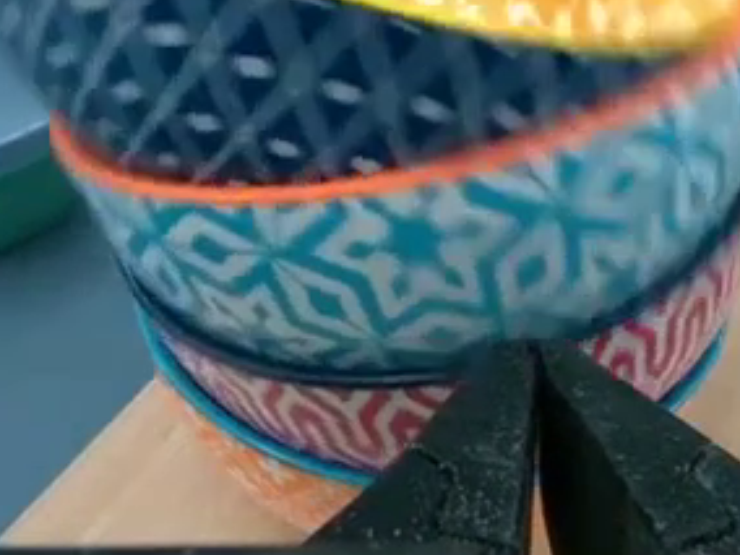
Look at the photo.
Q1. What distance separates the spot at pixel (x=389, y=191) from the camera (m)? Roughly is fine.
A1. around 0.10 meters

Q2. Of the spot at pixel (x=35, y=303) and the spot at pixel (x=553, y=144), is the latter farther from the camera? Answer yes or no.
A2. no

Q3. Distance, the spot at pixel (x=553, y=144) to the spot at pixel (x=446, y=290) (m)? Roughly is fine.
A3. around 0.02 meters

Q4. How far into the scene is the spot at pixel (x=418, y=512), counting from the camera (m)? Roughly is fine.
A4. around 0.06 meters

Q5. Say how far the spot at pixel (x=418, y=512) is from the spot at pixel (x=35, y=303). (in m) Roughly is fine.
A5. around 0.42 meters

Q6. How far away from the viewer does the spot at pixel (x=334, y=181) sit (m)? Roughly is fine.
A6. around 0.10 meters

